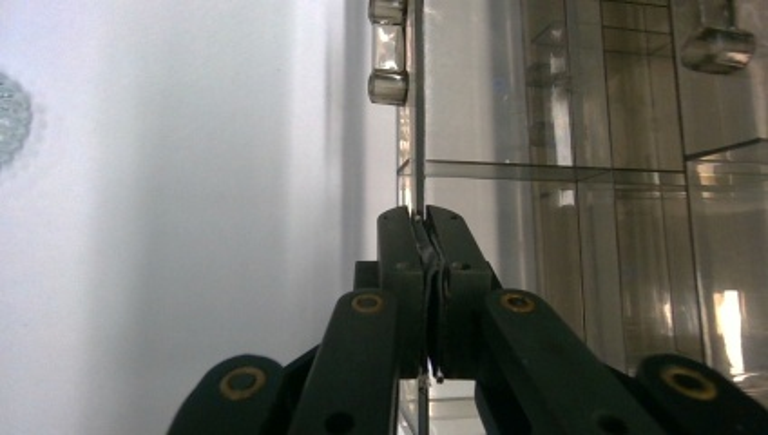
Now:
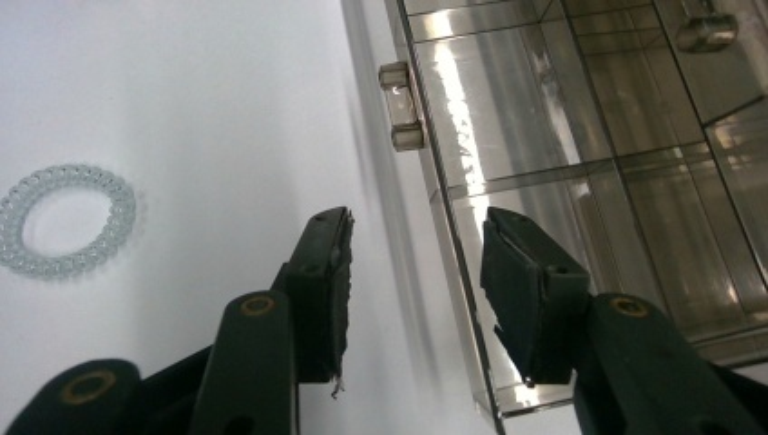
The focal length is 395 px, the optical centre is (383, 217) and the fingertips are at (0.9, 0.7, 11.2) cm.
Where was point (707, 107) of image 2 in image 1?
[695, 138]
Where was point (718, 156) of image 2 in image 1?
[692, 190]
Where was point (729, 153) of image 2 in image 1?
[705, 189]
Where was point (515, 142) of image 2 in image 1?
[504, 124]
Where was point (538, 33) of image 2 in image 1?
[561, 6]
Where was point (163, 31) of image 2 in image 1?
out of view
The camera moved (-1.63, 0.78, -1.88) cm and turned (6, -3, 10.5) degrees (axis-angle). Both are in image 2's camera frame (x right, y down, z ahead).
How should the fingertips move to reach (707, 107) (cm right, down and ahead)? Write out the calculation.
Same point in image 1: (695, 138)
Lens distortion: small, but the shift is too small to rely on once the turn is undone
Estimated depth ≈ 12.2 cm
Right of the camera = (x - centre x) × depth / focal length = (707 - 383) × 12.2 / 395 = 10.0 cm
Down from the camera = (y - centre y) × depth / focal length = (107 - 217) × 12.2 / 395 = -3.4 cm
From the fingertips = (right, down, depth) - fingertips = (10.0, -3.4, 12.2) - (0.9, 0.7, 11.2) = (9.1, -4.1, 1.0) cm
Between the fingers? no
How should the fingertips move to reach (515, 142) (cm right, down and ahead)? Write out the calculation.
Same point in image 1: (504, 124)
Lens distortion: small
Without the rotation = (504, 124) rotated by (-6, 3, -10.5) degrees = (509, 143)
Disparity in x = 509 - 515 = -6 px, too small to triangulate
Estimated depth ≈ 19.9 cm
Right of the camera = (x - centre x) × depth / focal length = (515 - 383) × 19.9 / 395 = 6.7 cm
Down from the camera = (y - centre y) × depth / focal length = (142 - 217) × 19.9 / 395 = -3.8 cm
From the fingertips = (right, down, depth) - fingertips = (6.7, -3.8, 19.9) - (0.9, 0.7, 11.2) = (5.8, -4.5, 8.7) cm
Between the fingers? no
